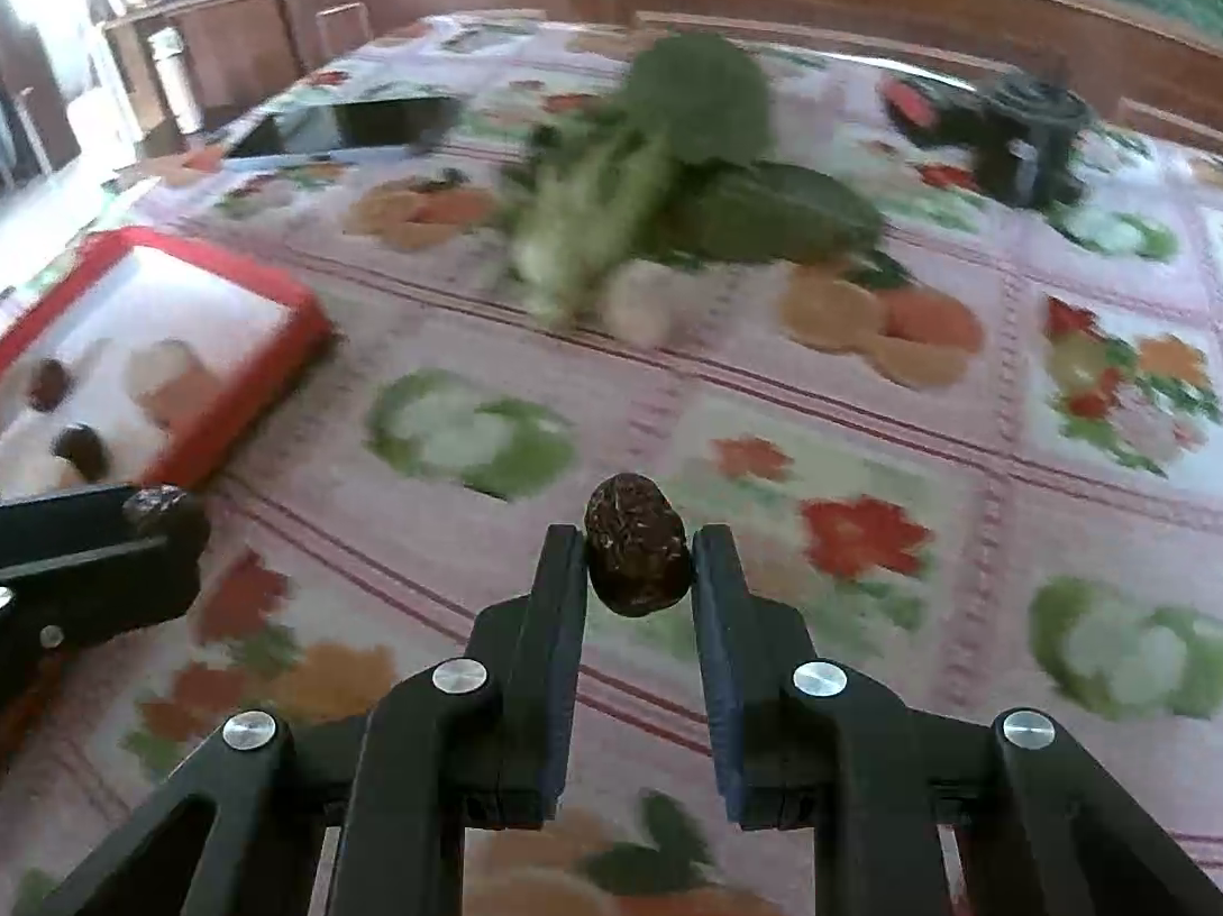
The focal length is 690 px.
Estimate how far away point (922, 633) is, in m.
0.177
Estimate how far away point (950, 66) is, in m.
0.970
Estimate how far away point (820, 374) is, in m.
0.251
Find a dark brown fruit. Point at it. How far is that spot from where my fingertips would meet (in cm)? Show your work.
Where the fingertips would meet: pixel (636, 558), depth ≈ 12.9 cm
Dark brown fruit: pixel (638, 559), depth ≈ 11.5 cm
Ahead = object depth - fingertip depth = 11.5 - 12.9 = -1.4 cm
Right of the fingertips ≈ 0.0 cm
Down from the fingertips ≈ -0.4 cm
Total distance = √(ahead² + right² + down²) = √((-1.4)² + 0.0² + (-0.4)²) = 1.5 cm
